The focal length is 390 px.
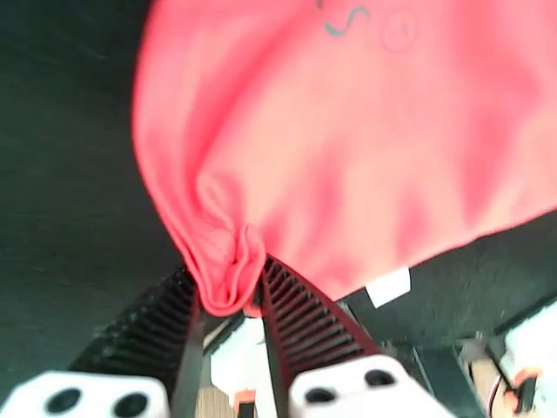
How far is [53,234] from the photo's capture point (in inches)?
7.08

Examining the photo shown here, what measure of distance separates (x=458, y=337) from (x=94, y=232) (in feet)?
0.661

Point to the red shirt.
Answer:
(348,148)

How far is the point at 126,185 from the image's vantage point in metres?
0.168

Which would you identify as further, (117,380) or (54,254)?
(54,254)

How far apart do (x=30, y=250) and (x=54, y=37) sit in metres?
0.100

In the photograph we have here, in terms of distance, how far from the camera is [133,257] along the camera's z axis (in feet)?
0.627

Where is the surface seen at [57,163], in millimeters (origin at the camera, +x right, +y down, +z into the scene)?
(-85, -16, 160)

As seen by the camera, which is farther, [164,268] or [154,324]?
[164,268]

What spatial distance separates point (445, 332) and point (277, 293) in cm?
15.3

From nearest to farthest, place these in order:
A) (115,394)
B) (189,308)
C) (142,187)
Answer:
(115,394)
(189,308)
(142,187)

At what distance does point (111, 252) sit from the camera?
0.189 m

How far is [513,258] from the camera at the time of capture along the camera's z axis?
19.3cm

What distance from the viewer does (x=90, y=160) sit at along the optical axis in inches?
6.33

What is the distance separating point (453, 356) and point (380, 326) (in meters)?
0.055

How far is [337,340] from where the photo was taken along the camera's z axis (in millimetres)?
91

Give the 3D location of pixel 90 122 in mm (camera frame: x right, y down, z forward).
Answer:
(-68, -31, 151)

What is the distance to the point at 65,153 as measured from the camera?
15.8cm
